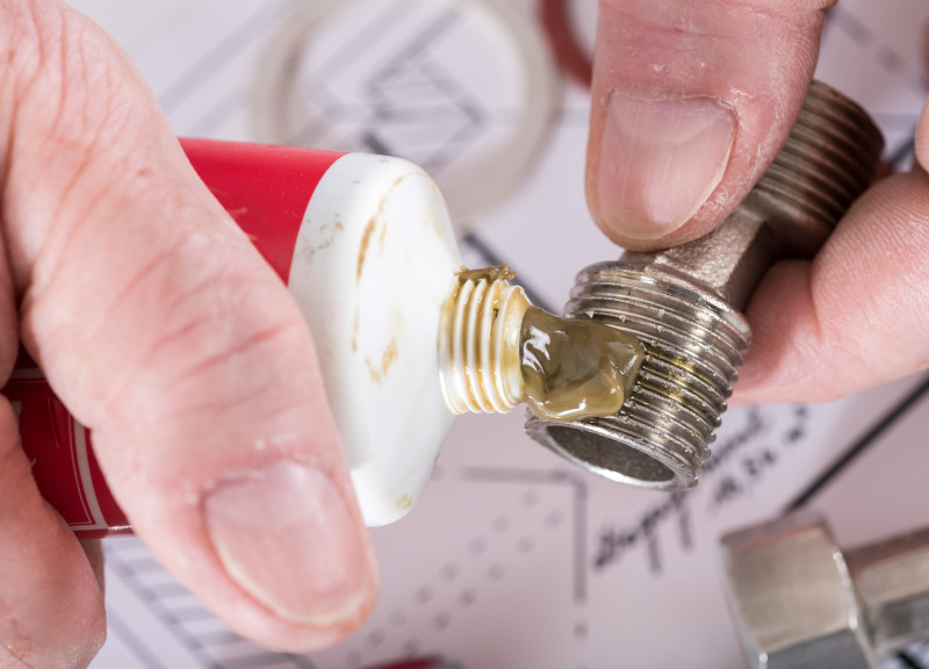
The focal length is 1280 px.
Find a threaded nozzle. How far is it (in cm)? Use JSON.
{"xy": [482, 346], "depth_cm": 13.9}
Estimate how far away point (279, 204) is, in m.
0.131
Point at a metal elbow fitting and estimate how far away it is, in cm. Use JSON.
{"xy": [711, 301], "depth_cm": 14.7}
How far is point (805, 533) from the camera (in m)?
0.181
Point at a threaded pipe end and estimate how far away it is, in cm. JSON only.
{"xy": [663, 376], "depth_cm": 14.4}
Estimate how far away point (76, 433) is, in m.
0.132
